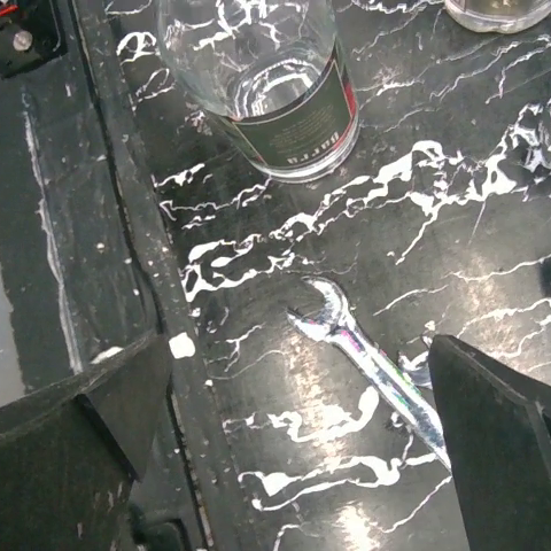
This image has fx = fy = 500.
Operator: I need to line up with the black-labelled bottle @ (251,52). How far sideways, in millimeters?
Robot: Left: 22 millimeters
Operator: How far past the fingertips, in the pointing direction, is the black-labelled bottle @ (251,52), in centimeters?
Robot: 16.1 centimeters
